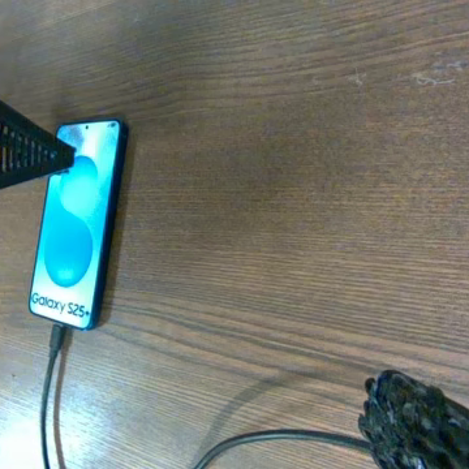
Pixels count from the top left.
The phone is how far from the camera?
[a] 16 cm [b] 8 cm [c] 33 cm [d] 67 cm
[c] 33 cm
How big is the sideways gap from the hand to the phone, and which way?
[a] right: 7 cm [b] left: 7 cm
[b] left: 7 cm
